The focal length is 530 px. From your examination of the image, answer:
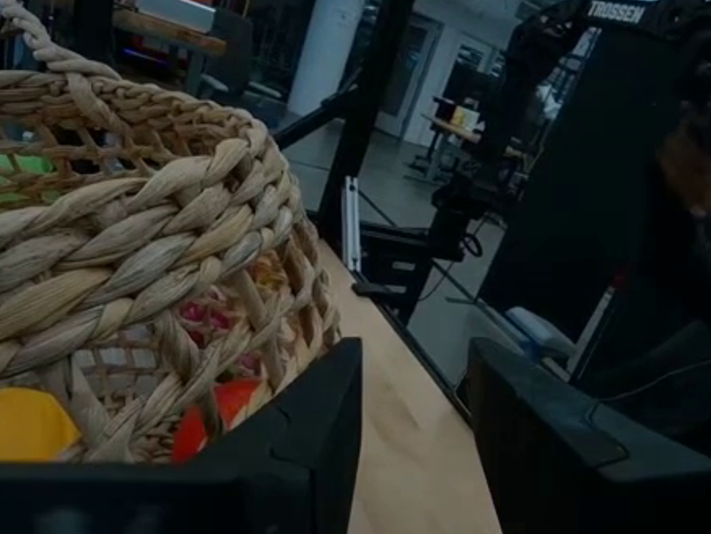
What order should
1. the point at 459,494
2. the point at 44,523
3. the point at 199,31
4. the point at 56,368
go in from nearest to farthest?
1. the point at 44,523
2. the point at 56,368
3. the point at 459,494
4. the point at 199,31

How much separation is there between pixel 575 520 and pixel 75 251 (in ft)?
0.331

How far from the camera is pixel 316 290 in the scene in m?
0.179

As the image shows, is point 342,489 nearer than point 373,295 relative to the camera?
Yes

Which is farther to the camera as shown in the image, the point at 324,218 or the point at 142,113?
the point at 324,218

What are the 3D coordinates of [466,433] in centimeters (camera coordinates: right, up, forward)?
(10.3, -15.5, 48.4)

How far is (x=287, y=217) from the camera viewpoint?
161mm

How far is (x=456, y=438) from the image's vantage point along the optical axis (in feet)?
1.554

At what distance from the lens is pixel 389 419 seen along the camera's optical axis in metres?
0.468

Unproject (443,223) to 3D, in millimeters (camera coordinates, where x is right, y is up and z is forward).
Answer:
(147, 71, 874)

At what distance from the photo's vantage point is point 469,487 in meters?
0.418

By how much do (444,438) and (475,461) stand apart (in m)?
0.033

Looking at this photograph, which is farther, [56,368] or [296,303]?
[296,303]

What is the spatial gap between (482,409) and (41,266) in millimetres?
88

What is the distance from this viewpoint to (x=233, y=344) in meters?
0.140

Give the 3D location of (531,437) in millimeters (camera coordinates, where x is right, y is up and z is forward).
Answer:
(25, -24, 74)

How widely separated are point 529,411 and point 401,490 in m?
0.349

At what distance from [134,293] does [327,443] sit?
0.072 metres

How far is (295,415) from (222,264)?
76 mm

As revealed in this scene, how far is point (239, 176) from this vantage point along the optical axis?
15.4cm

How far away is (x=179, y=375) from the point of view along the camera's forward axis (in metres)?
0.125

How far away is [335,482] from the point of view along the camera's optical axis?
7.1 centimetres

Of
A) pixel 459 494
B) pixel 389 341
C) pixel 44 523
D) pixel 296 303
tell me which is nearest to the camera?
pixel 44 523
